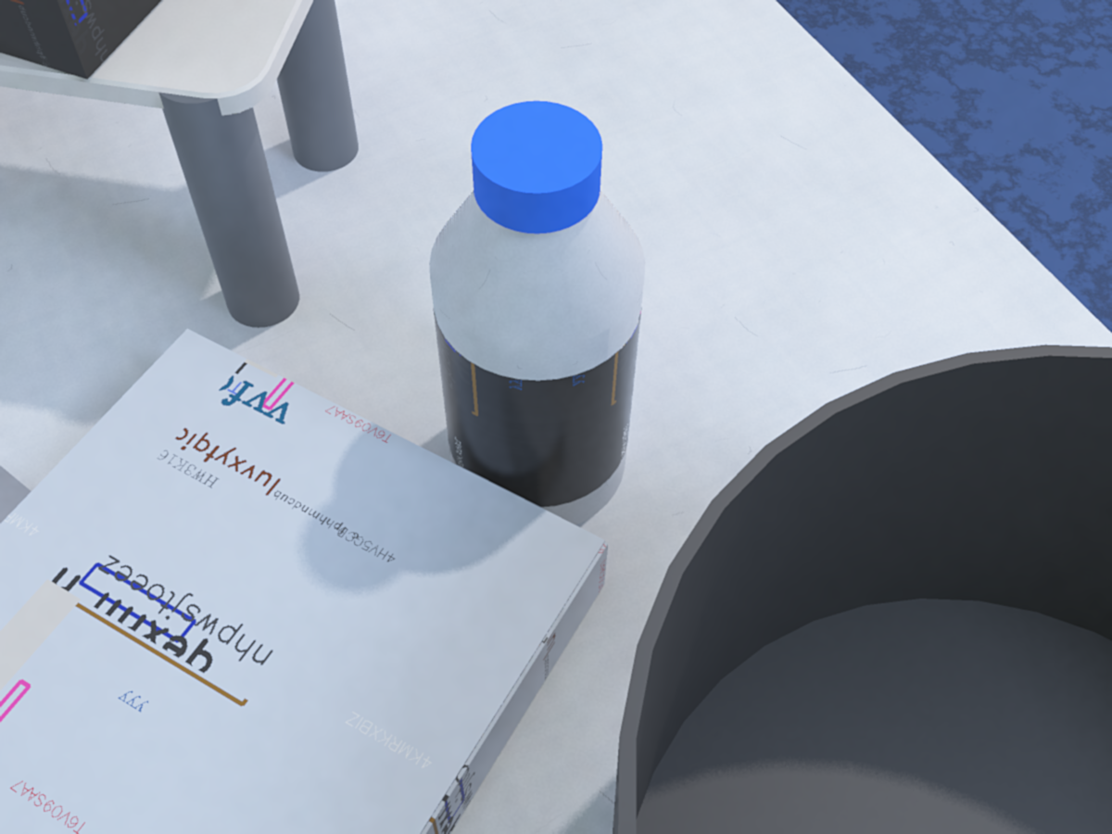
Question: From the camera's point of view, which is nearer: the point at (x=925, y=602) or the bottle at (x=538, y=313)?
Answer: the bottle at (x=538, y=313)

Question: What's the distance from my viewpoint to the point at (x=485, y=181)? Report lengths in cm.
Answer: 27.6 cm

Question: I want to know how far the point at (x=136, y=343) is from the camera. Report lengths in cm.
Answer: 41.1 cm

